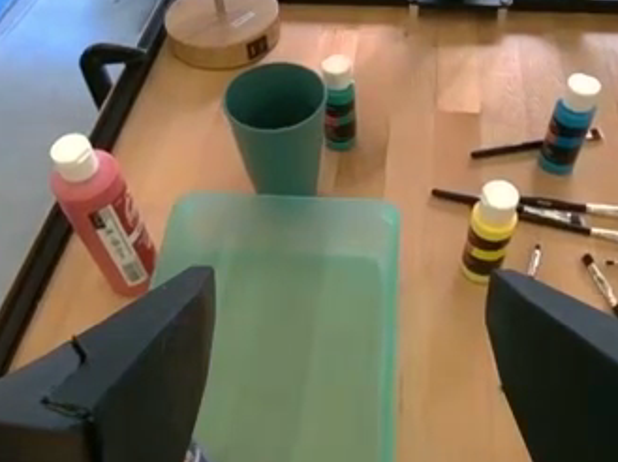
1. Splitting the photo into two halves along a vertical line through the gripper, is the white cap @ 72,153 missing from the right or left part?
right
2. Suppose a hand presses on the camera-view right side of the white cap @ 72,153 and shoves it sideways; will the white cap @ 72,153 go toward the gripper or away from the gripper?
away from the gripper
